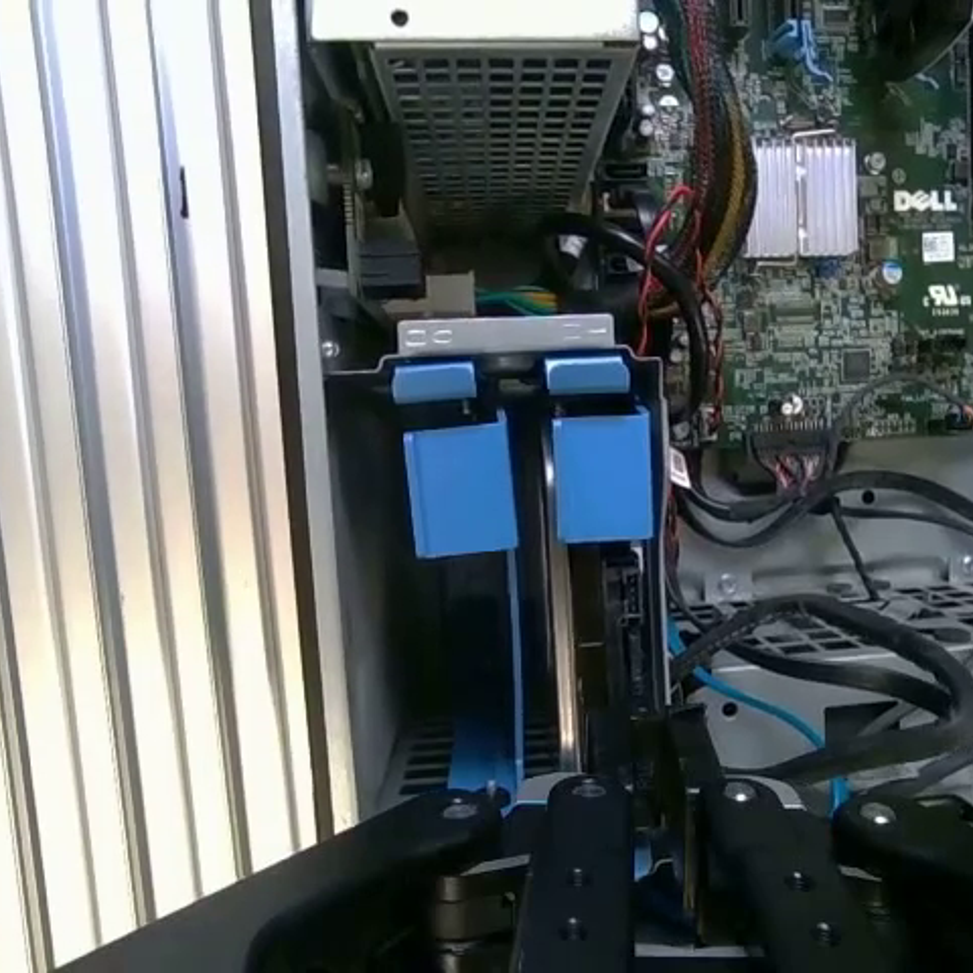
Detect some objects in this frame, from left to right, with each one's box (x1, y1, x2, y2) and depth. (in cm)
- silver heat sink: [312, 0, 639, 229]; 18.1 cm
- black cable: [541, 213, 712, 416]; 23.6 cm
- black cable: [728, 643, 953, 718]; 21.0 cm
- silver heat sink: [744, 138, 862, 259]; 30.0 cm
- black cable: [827, 373, 971, 468]; 31.4 cm

